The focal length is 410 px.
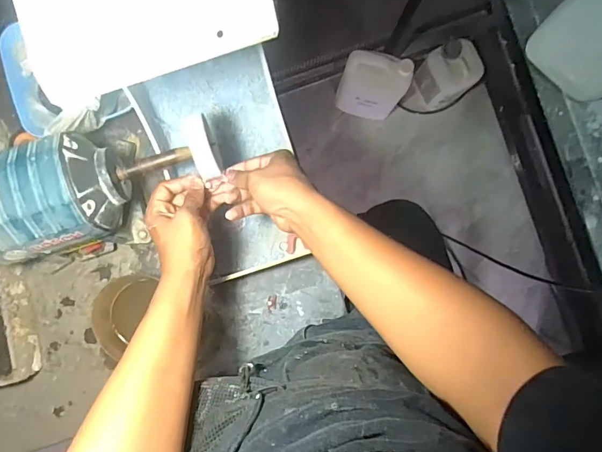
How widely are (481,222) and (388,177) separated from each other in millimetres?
345

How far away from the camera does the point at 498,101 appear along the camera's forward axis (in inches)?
46.45

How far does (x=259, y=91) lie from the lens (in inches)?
24.64

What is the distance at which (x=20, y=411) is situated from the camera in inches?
23.87

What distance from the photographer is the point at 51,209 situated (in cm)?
44.8

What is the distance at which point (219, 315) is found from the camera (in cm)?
62.6

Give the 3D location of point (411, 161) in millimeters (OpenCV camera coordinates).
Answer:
(357, -210, 1360)

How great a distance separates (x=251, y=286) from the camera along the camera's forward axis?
24.80 inches

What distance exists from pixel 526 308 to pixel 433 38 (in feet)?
2.83

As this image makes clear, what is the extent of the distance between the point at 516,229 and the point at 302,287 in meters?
0.95

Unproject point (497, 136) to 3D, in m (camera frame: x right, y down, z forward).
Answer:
(0.607, -0.277, 1.307)

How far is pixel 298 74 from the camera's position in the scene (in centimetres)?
127.4

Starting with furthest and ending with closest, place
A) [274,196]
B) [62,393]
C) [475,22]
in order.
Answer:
[475,22]
[62,393]
[274,196]

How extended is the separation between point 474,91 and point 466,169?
0.24 m

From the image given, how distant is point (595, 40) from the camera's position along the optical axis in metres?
0.56

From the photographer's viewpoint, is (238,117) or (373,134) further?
(373,134)

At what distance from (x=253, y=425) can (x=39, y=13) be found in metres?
0.37

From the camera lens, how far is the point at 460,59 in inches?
46.46

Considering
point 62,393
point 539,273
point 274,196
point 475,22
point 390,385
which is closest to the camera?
point 390,385

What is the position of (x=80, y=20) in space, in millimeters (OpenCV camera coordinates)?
(-174, -162, 317)

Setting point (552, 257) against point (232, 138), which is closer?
point (232, 138)

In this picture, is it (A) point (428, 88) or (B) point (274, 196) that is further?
(A) point (428, 88)

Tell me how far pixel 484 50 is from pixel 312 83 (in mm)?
489
